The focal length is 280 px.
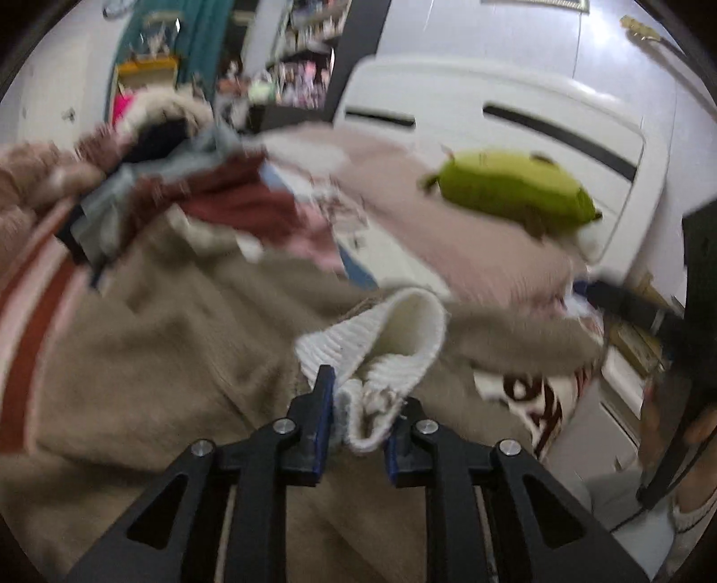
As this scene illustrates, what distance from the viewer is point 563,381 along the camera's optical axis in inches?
11.72

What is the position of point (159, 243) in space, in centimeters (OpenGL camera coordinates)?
(-22.9, 7.0, -25.6)

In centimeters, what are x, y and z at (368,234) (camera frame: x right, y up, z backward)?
(2.4, 13.9, -53.7)

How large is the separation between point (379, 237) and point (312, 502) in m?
0.476

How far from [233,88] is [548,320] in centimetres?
307.7

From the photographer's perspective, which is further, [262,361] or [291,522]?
[262,361]

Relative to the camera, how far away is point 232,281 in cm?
27.3

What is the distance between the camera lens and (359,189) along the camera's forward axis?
0.674m

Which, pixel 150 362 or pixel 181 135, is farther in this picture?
pixel 181 135

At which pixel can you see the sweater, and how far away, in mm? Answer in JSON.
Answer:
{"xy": [179, 335], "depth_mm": 211}

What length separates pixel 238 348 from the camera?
205 millimetres

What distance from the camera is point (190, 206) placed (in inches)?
11.36

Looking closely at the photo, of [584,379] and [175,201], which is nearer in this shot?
[175,201]

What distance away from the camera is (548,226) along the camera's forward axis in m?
0.436

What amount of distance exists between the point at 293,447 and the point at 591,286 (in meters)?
0.231

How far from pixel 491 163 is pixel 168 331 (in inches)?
24.39

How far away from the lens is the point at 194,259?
27.9cm

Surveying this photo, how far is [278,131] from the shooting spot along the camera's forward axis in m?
1.196
